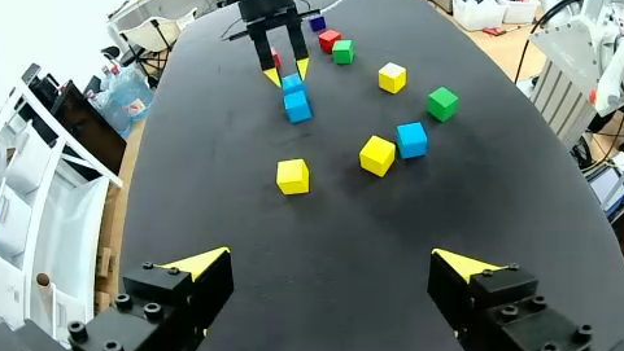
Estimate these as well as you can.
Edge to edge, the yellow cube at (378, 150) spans 3.7 cm.
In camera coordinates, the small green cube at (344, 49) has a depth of 43.5 cm.
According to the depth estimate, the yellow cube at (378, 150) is 30.6 cm from the camera.
